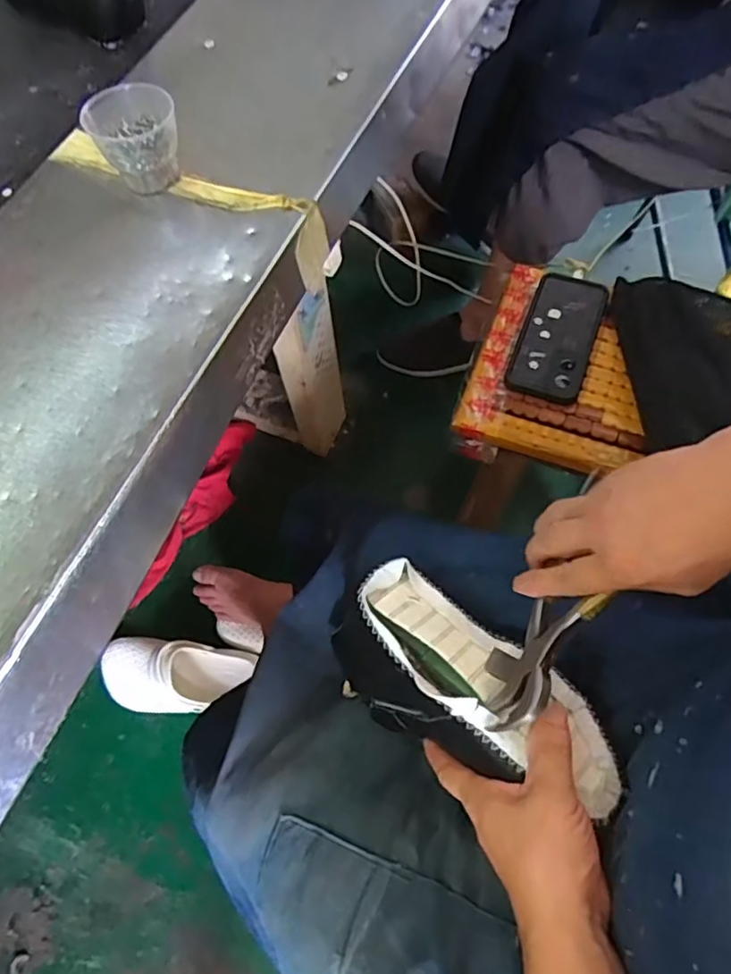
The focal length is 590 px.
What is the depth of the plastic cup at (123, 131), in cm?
44.0
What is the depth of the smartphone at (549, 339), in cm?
66.5
